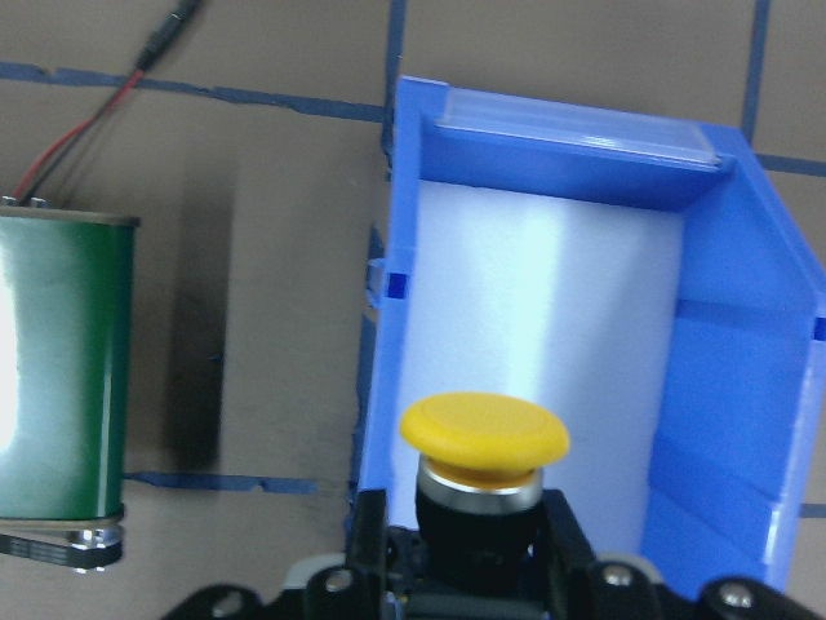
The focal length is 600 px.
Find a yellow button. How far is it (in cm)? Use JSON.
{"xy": [478, 432], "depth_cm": 14.4}
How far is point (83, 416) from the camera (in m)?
0.30
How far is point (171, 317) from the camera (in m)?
0.37
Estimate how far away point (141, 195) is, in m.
0.36
